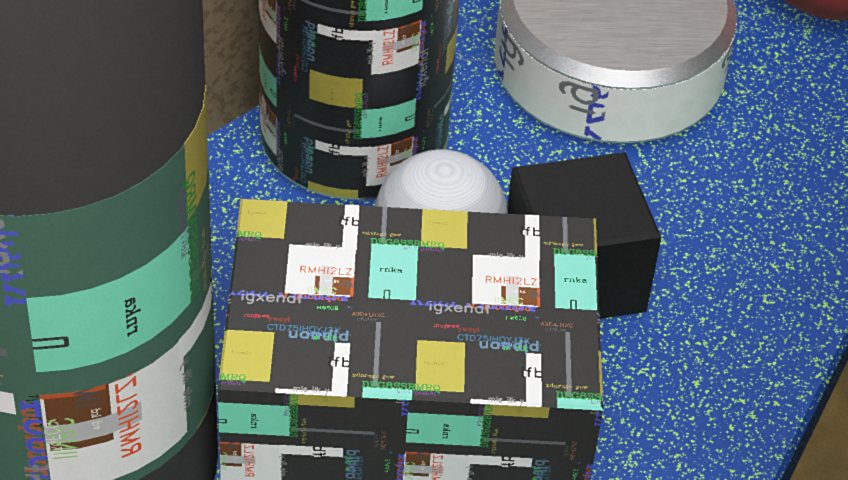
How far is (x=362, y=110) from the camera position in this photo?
2.235 feet

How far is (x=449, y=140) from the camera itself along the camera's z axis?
2.427 ft

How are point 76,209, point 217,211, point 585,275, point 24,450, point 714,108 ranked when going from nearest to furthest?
1. point 76,209
2. point 24,450
3. point 585,275
4. point 217,211
5. point 714,108

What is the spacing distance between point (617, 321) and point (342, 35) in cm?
13.1

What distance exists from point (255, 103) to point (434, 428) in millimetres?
194

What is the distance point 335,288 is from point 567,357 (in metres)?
0.07

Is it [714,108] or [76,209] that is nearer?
[76,209]

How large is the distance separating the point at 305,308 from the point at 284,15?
0.11m

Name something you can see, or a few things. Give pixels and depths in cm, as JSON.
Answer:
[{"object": "box", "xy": [409, 345], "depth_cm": 59.5}]

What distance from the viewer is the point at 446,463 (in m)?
0.60

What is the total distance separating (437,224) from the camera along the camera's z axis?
628 millimetres

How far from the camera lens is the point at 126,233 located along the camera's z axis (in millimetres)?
512

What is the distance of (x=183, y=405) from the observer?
58.1 centimetres

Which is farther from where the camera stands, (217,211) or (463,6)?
(463,6)

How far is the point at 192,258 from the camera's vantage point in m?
0.55

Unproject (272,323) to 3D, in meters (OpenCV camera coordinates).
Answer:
(-0.043, 0.024, 0.598)

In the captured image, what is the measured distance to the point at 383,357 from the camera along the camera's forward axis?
0.59 metres

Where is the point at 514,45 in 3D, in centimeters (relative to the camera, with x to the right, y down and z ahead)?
(3.2, -6.8, 73.4)
